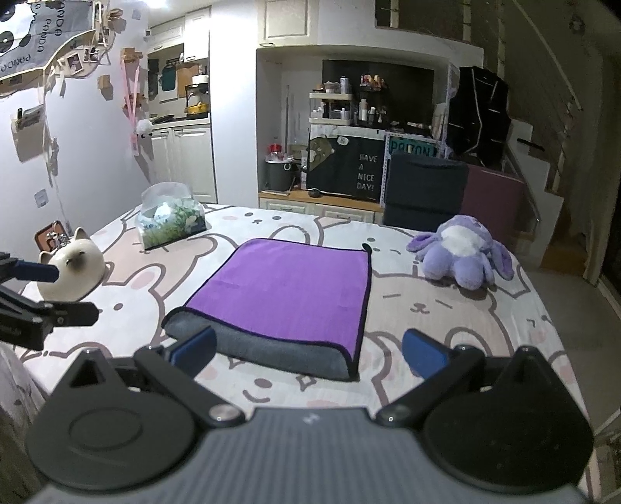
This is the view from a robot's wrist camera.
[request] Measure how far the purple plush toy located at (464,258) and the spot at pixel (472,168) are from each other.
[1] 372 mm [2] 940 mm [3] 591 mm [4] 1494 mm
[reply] 4
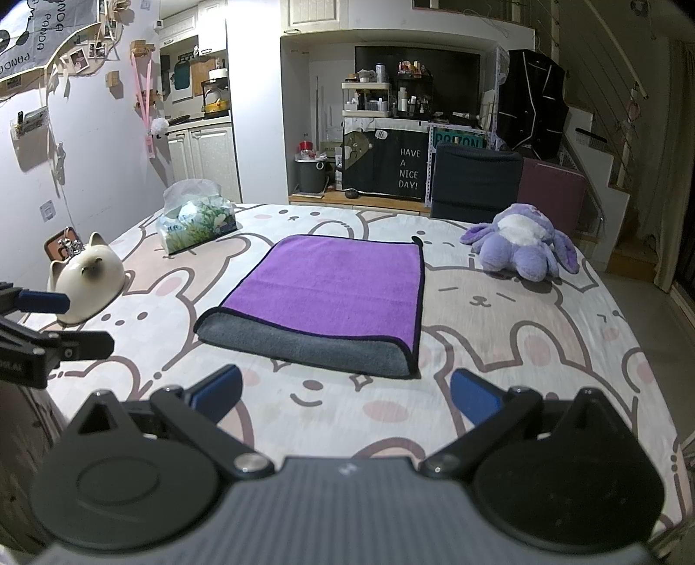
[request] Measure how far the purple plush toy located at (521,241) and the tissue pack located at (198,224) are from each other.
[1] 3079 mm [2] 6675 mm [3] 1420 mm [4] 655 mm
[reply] 4
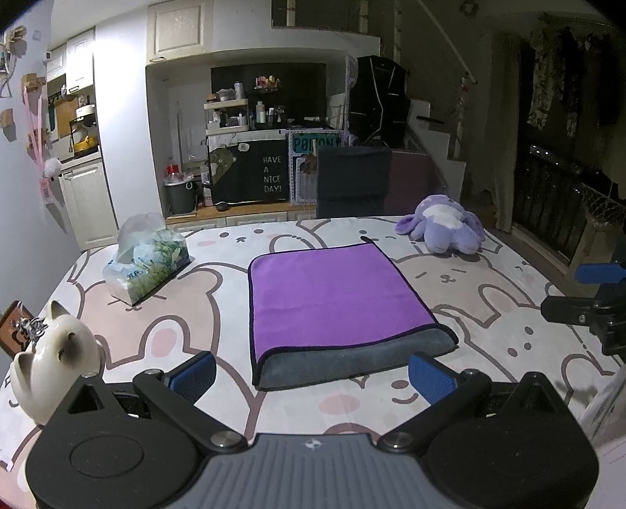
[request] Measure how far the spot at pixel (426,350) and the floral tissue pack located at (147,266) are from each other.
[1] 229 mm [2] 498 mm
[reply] 2
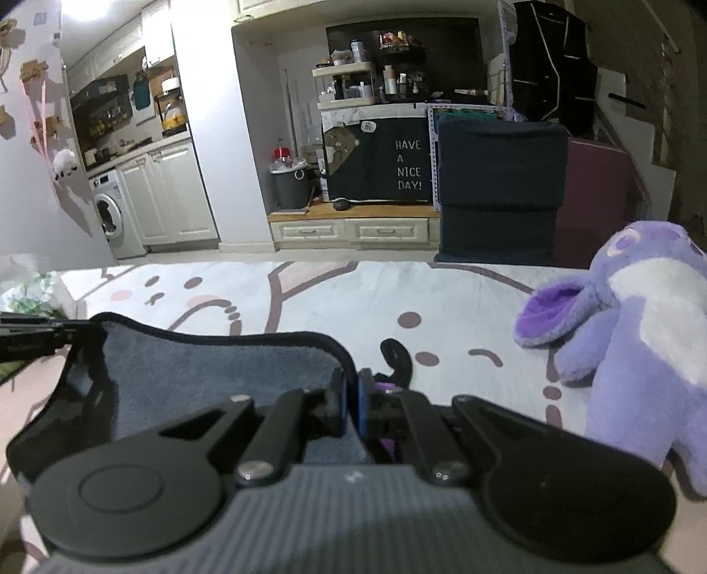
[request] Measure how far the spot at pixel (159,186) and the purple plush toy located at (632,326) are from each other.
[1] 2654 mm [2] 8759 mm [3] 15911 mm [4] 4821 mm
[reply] 1
